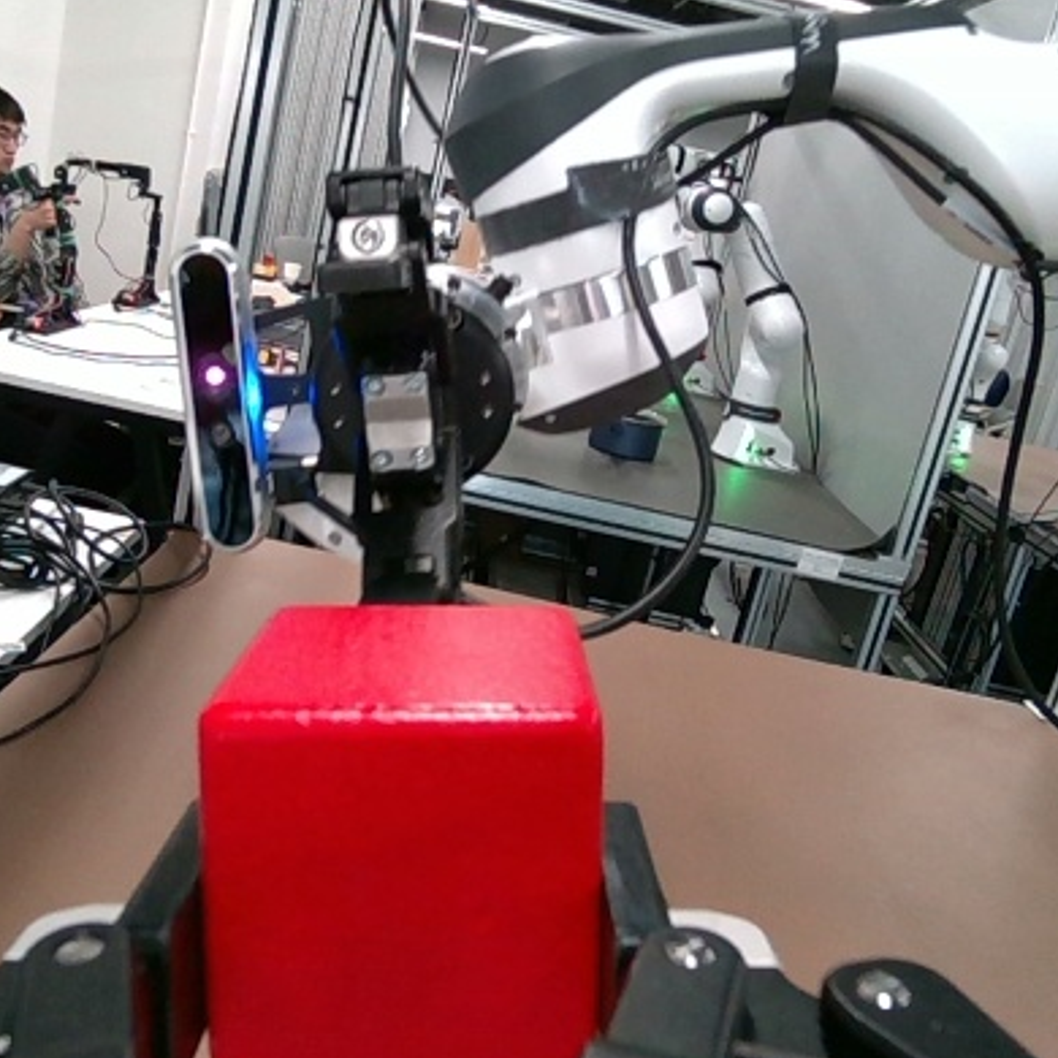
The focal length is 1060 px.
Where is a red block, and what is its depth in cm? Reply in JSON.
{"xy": [400, 801], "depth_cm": 12.5}
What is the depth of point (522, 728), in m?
0.125
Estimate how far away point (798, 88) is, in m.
0.485
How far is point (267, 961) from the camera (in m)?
0.126
